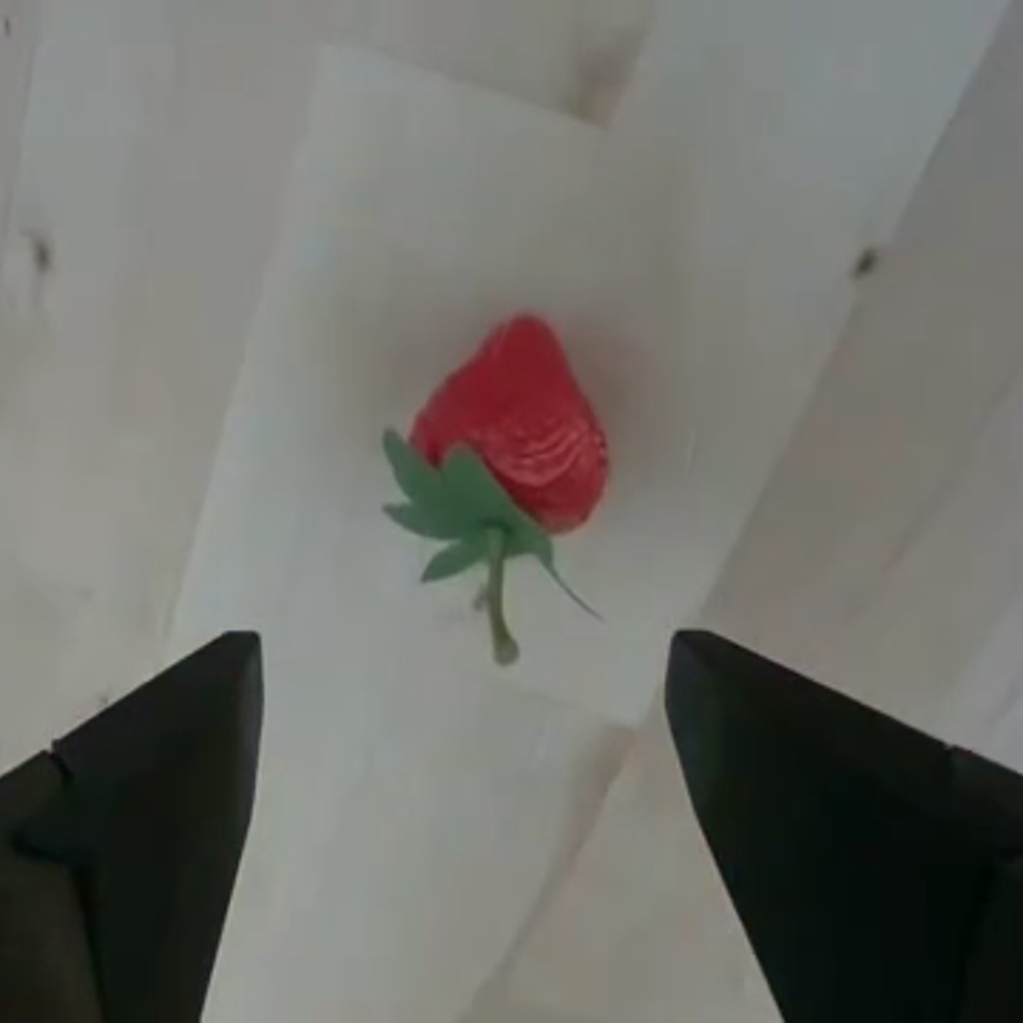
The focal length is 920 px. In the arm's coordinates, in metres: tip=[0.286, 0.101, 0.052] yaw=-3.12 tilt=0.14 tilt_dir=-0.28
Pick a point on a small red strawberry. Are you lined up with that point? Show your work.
Small red strawberry: pixel (504, 458)
Going straight down, the gripper lands at: (486, 565)
Gap right in the image ≈ 0.002 m
Gap up in the image ≈ 0.019 m
Image right, in the arm's axes = (cos(yaw), sin(yaw)) = (cos(-3.12), sin(-3.12)) = (-1.000, -0.022)
Image up, in the arm's axes = (-sin(yaw), cos(yaw)) = (0.022, -1.000)
Move = gap right × image right + gap up × image up = 0.002 × (-1.000, -0.022) + 0.019 × (0.022, -1.000) = (-0.002, -0.019) m
Goal = tip + move = (0.286, 0.101) + (-0.002, -0.019) = (0.284, 0.082) m
Length of the move = √((-0.002)² + (-0.019)²) = 0.019 m
Lined up (within 0.02 m)? 0.019 < 0.02, so yes
